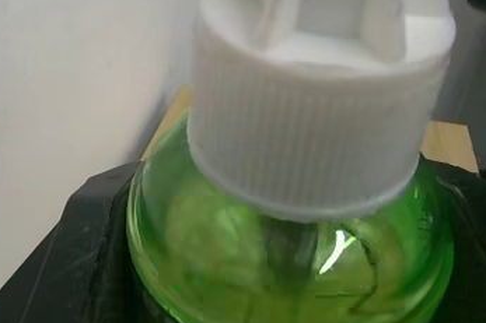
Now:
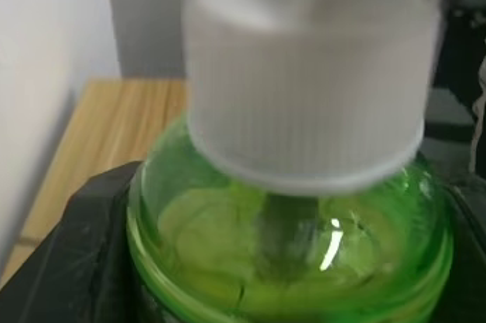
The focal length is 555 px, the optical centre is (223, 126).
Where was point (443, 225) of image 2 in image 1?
on the gripper
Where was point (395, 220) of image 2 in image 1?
on the gripper
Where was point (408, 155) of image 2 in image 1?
on the gripper
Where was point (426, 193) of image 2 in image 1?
on the gripper
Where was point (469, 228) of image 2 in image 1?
on the gripper
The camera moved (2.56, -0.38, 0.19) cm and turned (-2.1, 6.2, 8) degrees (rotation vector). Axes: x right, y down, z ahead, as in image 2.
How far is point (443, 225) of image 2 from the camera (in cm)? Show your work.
Match in image 1: it moves with the camera, so can't triangulate
Depth ~ 7.0 cm
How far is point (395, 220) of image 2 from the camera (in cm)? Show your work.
Match in image 1: it moves with the camera, so can't triangulate
Depth ~ 6.5 cm
